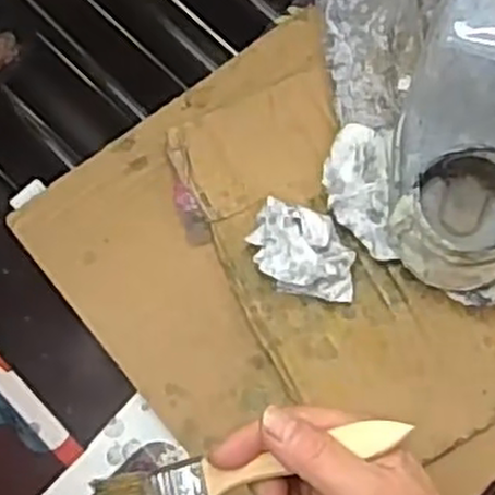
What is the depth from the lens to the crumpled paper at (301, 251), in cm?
49.0
